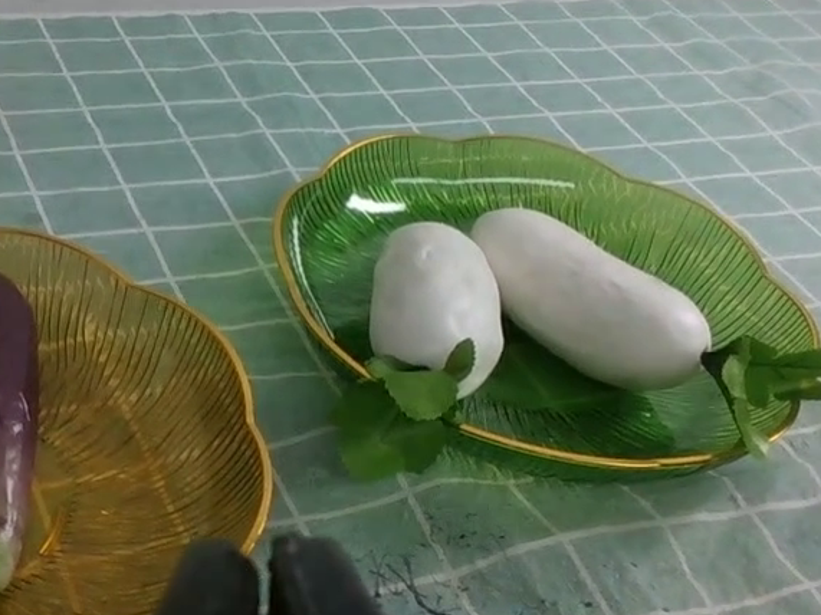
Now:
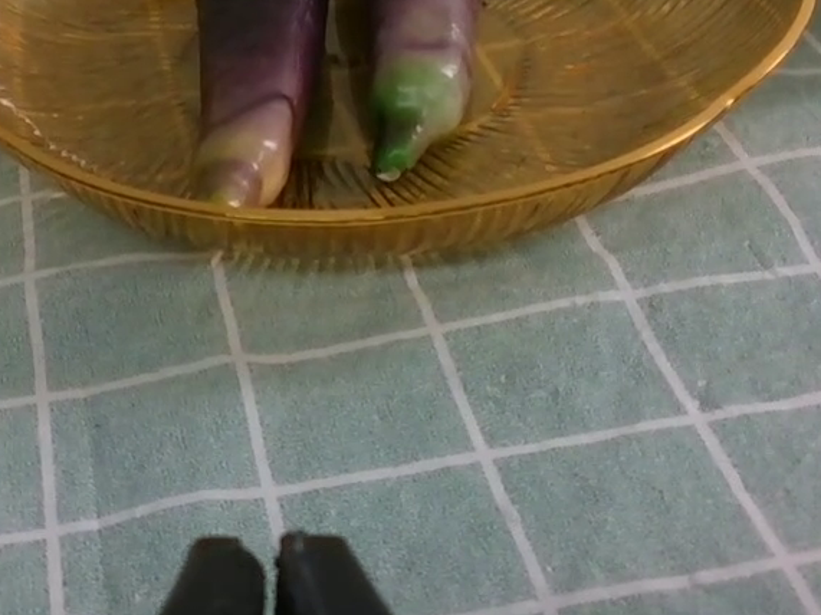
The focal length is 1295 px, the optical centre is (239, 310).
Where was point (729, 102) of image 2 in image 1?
hidden
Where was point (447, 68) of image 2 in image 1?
[3, 537]
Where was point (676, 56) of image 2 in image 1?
[184, 511]
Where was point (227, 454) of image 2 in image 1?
out of view
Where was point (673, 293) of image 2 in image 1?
out of view
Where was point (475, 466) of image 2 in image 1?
out of view
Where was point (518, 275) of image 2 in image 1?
out of view
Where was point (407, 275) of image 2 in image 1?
out of view
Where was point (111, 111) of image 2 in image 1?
out of view
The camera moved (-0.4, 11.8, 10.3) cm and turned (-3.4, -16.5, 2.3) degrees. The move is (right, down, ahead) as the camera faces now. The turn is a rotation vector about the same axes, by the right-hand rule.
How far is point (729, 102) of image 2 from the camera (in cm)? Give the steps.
In image 1: hidden, so can't triangulate
Depth ≈ 30.9 cm
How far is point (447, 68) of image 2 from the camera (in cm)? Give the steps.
In image 1: (3, 537)
Lens distortion: small
With the camera's turn undone = (3, 537) rotated by (3.4, 16.5, -2.3) degrees = (387, 458)
Shift in y = 458 - 68 = 390 px
Pixels from centre = 458 - 310 = 148 px
Depth = (focal length · move down - pixels from centre · move ahead) / shift = (1295 · 11.8 - 148 · 10.3) / 390 = (15281 - 1524.4) / 390 = 13756.6 / 390 = 35.3 cm
